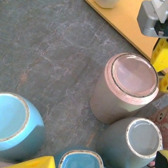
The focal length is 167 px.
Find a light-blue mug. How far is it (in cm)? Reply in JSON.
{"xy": [1, 125], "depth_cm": 17.5}
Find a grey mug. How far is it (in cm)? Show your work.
Pixel: (138, 142)
Endpoints: (116, 122), (143, 166)
Size in the image = √((143 - 116)² + (166 - 122)²) = 52 px
Actual size ≈ 6.9 cm
Depth = focal length × actual size / size in the image = 167 × 6.9 / 52 = 22.2 cm
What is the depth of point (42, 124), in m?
0.230
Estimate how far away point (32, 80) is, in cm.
31.3
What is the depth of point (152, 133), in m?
0.221
